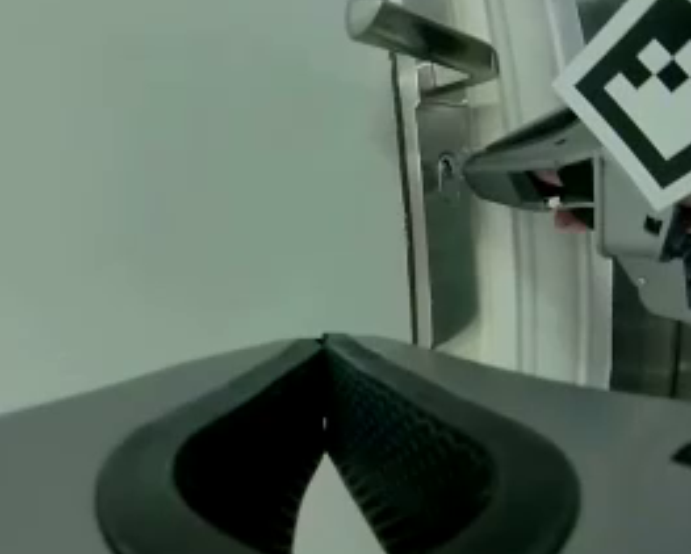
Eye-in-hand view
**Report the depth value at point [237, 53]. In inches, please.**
6.9 in

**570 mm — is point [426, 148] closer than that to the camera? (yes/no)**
yes

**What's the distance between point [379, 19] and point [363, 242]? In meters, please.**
0.135 m

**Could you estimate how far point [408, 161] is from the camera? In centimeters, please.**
26.1 cm

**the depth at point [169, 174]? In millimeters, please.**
166 mm

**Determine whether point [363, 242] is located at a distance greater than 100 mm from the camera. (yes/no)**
yes

